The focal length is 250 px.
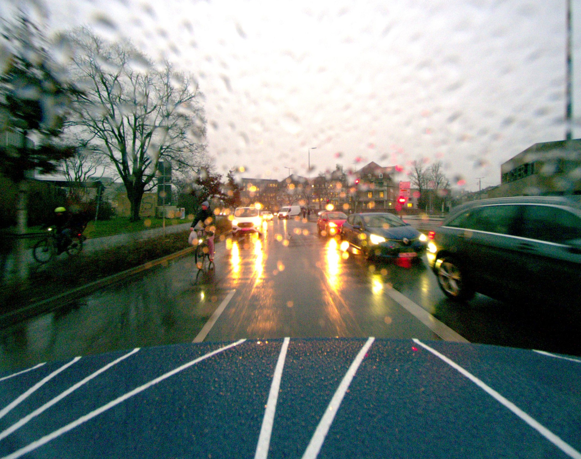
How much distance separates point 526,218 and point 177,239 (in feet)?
40.7

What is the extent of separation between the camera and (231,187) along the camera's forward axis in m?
26.9

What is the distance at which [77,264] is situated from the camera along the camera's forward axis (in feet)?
21.7

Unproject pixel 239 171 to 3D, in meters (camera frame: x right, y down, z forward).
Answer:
(-5.68, -6.40, 27.22)

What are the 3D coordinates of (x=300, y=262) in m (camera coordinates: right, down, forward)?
(0.32, 1.06, 8.30)

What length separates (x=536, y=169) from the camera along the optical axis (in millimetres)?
24101

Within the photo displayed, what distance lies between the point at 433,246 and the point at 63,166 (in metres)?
7.21

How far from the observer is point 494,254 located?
3371mm

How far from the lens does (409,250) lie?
6986mm

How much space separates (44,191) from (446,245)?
3485cm

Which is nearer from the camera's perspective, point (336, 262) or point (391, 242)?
point (391, 242)

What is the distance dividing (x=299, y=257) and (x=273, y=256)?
103cm

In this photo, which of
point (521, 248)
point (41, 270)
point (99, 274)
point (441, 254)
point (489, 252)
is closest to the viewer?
point (521, 248)

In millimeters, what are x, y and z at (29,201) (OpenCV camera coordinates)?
(-26180, -2799, 24686)

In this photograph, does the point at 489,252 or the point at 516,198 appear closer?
the point at 489,252

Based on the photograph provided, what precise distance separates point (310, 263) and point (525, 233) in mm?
5634

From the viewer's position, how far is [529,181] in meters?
25.8

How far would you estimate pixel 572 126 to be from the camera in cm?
807

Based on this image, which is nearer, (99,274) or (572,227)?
(572,227)

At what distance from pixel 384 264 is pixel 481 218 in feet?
13.3

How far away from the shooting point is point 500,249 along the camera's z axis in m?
3.31

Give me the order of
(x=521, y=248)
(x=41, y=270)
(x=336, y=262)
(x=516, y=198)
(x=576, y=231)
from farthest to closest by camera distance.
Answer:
(x=516, y=198) > (x=336, y=262) > (x=41, y=270) > (x=521, y=248) > (x=576, y=231)

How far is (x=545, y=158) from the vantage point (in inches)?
925
